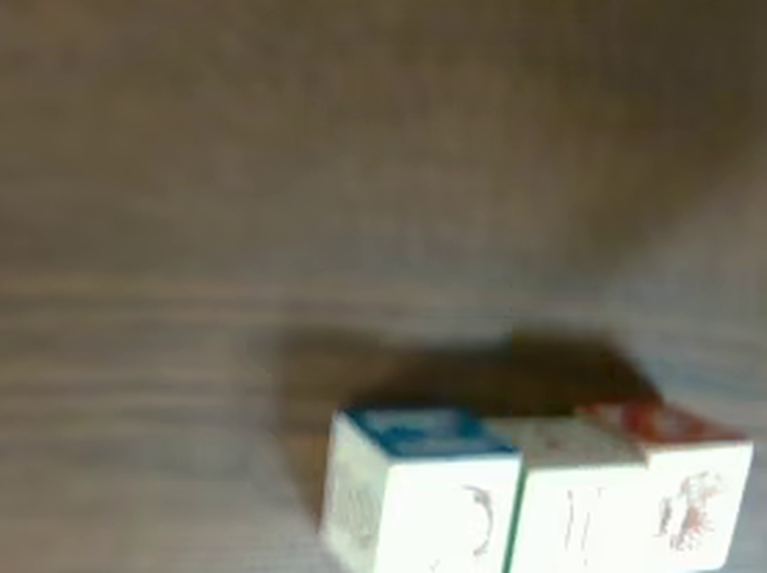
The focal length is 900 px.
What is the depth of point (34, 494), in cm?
17.7
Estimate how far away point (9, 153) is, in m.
0.16
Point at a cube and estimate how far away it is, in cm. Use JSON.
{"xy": [425, 471], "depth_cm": 17.3}
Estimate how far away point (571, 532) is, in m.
0.19
